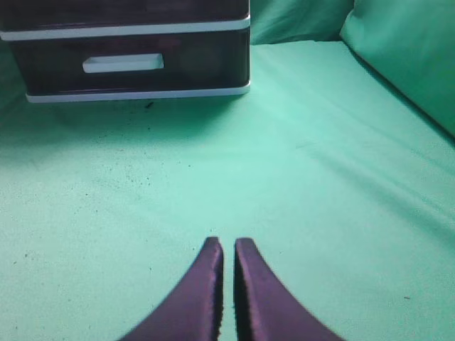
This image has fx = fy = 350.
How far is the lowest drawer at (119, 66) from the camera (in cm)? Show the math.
Real size ≈ 31.4 cm
Endpoints: (21, 72), (248, 59)
Size in pixels = √((248 - 21)² + (72 - 59)²) = 227 px
Distance from the camera = focal length × real size / size in pixels = 350 × 31.4 / 227 = 48.4 cm
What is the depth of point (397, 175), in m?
0.34
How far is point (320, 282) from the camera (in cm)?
25.8
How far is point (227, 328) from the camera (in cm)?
23.6
